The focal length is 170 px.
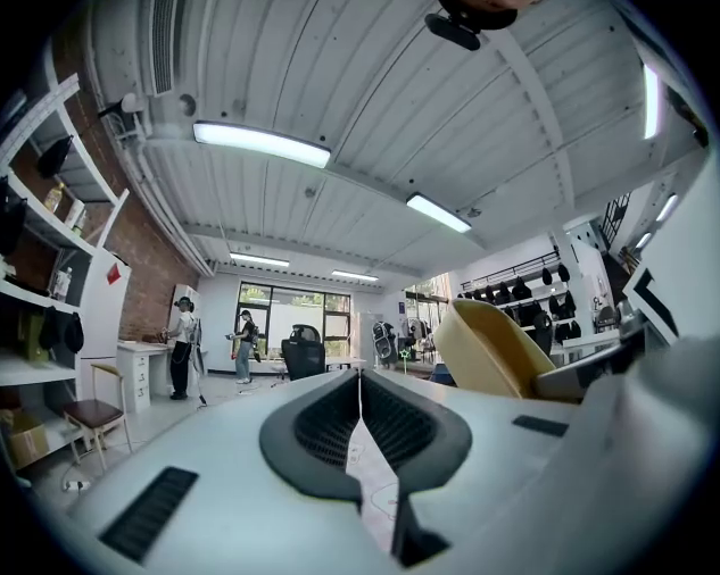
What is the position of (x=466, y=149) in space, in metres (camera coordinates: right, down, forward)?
(1.220, -1.581, 1.462)

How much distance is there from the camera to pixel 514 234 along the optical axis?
281.8 centimetres

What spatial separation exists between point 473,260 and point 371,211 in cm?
309.6

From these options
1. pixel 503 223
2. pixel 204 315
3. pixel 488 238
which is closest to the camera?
pixel 503 223

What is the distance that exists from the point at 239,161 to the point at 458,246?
4.196 meters

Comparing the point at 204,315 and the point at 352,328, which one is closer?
the point at 204,315

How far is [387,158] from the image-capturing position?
66.60 inches

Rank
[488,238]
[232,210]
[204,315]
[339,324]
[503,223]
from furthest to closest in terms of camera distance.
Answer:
[339,324] → [204,315] → [488,238] → [503,223] → [232,210]

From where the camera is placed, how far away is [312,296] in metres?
5.259

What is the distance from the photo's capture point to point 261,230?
2885 millimetres

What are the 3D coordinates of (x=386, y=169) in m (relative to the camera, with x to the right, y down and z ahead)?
(0.318, -1.432, 1.841)

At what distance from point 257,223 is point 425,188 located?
2789 mm

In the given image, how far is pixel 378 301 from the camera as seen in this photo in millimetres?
5812

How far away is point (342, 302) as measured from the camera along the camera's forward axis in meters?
5.635

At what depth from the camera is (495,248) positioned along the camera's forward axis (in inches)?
125.00

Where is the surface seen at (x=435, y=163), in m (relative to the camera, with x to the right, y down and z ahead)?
(0.899, -1.495, 1.703)

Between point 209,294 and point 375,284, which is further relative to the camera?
point 375,284

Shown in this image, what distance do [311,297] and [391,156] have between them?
14.530 ft

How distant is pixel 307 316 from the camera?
5.064 metres

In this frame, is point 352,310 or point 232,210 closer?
point 232,210

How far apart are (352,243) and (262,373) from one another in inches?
160.53

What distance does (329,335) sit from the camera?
5.201 metres

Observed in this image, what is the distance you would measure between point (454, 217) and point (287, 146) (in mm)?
2119
